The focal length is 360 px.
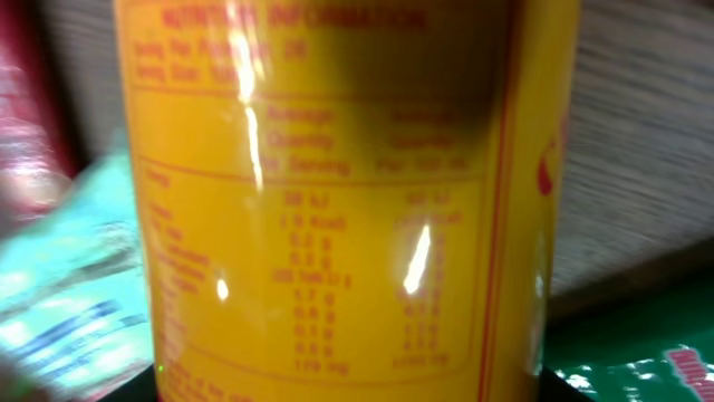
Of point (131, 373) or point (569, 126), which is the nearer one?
point (569, 126)

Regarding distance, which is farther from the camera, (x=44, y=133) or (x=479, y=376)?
(x=44, y=133)

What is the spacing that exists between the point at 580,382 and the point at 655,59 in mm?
93

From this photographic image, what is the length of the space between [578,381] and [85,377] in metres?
0.16

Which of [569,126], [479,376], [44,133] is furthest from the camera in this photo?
[44,133]

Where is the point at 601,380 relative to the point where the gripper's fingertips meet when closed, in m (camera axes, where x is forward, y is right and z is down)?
(0.013, 0.075, 0.019)

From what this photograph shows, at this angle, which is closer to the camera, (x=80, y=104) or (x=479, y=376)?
(x=479, y=376)

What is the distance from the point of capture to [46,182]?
0.12 metres

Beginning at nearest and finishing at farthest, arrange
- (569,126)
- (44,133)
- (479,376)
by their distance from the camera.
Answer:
(479,376) < (569,126) < (44,133)

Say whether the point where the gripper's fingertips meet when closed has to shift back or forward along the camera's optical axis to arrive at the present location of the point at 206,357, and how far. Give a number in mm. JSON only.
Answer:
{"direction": "back", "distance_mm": 39}

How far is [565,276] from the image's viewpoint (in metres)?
0.11

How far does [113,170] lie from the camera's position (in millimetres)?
87

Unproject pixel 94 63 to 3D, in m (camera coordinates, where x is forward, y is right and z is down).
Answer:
(0.100, -0.073, -0.038)

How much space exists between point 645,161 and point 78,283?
15.7cm

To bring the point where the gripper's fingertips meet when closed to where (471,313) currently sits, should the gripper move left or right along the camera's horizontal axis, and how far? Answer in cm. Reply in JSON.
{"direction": "right", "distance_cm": 1.8}

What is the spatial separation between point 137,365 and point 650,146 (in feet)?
0.53

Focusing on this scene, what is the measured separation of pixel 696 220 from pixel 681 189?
0.037 ft

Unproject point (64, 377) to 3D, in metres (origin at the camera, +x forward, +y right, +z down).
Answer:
(0.126, -0.102, 0.063)

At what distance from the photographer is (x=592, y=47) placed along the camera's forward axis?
7.7 centimetres

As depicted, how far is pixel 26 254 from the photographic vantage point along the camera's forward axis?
10.4cm

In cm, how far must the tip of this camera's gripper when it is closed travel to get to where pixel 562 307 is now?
7.2

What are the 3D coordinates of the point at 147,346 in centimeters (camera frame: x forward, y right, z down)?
(11.4, -6.5, 4.6)

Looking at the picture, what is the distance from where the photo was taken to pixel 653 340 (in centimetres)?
10.0

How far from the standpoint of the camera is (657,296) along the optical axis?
0.10 meters

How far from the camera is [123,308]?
10.7cm

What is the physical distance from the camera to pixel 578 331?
114 millimetres
